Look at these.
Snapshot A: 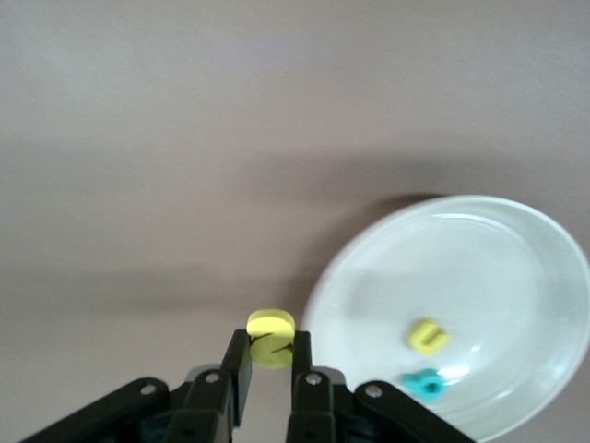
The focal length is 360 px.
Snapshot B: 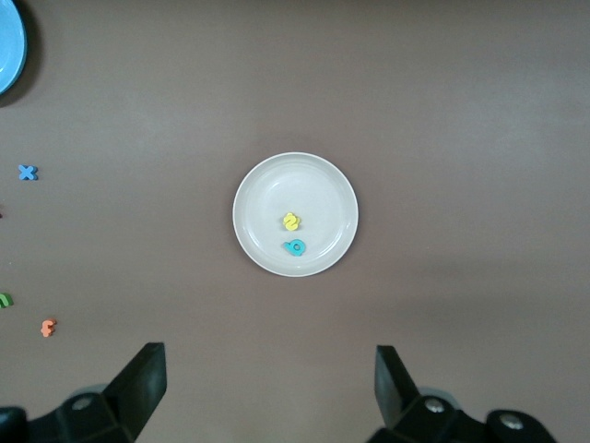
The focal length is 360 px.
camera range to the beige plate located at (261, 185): 0.574 meters
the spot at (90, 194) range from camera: 0.592 meters
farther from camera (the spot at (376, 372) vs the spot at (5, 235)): the spot at (5, 235)
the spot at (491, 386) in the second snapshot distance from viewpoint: 0.615 meters
